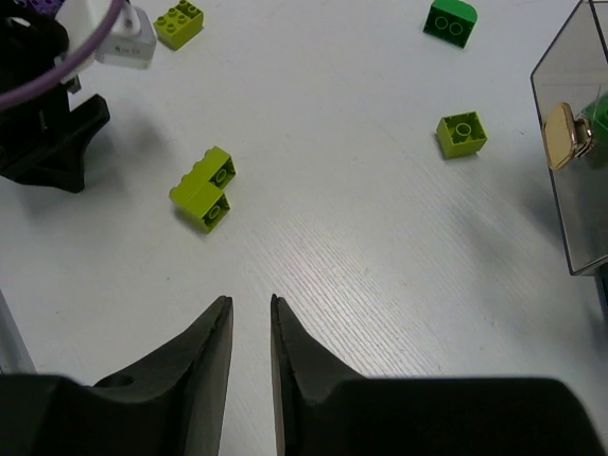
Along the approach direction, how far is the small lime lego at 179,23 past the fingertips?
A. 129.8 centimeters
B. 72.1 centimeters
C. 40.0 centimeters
C.
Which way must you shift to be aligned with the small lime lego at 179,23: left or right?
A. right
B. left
B.
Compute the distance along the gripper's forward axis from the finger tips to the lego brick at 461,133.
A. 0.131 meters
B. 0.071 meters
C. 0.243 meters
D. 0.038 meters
C.
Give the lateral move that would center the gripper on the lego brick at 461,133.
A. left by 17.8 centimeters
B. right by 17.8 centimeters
B.
